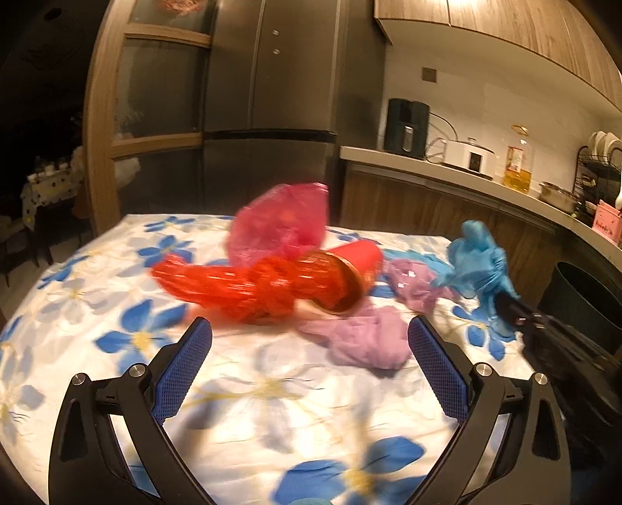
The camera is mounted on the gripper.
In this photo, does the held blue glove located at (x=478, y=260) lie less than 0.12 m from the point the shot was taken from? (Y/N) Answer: N
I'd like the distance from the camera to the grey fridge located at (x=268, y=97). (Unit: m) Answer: 0.78 m
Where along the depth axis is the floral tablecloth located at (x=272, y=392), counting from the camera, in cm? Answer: 15 cm
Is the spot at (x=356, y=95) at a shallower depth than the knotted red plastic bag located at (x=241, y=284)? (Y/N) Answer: N
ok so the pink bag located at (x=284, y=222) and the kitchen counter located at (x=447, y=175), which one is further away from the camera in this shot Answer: the kitchen counter
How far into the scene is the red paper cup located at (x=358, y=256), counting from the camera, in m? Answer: 0.23 m
